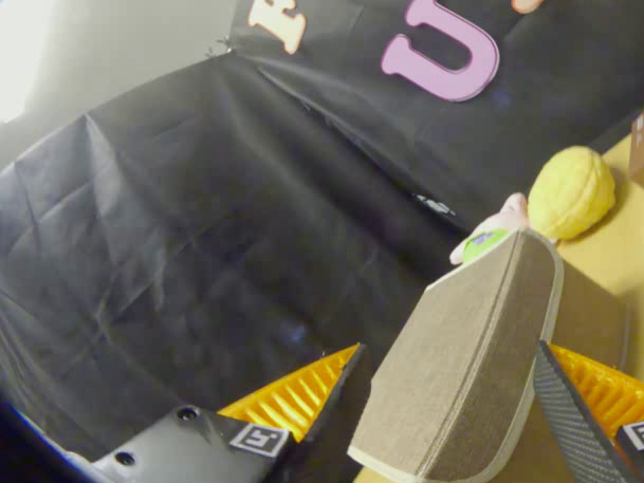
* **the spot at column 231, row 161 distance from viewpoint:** 97.7 cm
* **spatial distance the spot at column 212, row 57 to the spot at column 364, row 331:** 133.2 cm
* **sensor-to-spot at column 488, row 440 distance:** 16.2 cm
